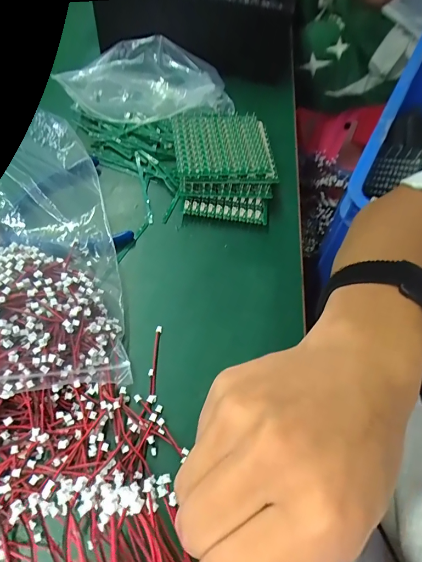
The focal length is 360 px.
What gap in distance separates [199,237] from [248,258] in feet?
0.164

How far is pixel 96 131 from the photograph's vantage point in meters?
0.392

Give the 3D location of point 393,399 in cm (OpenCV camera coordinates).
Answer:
(7.6, 4.9, 15.0)

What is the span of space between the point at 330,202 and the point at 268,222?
0.597 metres

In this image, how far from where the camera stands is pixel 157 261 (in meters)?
0.327

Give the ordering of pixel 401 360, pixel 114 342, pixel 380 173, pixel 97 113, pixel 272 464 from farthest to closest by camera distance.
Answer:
pixel 380 173 → pixel 97 113 → pixel 114 342 → pixel 401 360 → pixel 272 464

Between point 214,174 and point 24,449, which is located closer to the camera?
point 24,449

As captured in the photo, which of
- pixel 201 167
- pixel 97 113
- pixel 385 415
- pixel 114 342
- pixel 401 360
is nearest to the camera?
pixel 385 415

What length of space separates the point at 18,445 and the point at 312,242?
68.3 cm

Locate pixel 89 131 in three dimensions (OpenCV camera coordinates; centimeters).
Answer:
(-13.3, -16.3, 39.3)

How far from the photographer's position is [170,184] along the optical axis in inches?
14.30

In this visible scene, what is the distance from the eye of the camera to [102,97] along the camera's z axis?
0.405m

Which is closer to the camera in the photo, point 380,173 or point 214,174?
point 214,174

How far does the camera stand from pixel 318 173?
35.88 inches

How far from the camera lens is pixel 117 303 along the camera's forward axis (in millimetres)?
284

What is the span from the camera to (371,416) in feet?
0.449

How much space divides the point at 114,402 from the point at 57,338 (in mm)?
58

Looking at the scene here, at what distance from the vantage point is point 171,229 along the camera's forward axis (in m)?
0.343

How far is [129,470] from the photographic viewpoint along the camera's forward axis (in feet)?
0.768

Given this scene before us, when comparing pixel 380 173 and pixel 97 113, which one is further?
pixel 380 173

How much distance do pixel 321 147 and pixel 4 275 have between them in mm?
1329

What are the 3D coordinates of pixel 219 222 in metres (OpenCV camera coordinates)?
(0.008, -0.056, 0.345)

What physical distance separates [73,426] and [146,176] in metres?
0.244
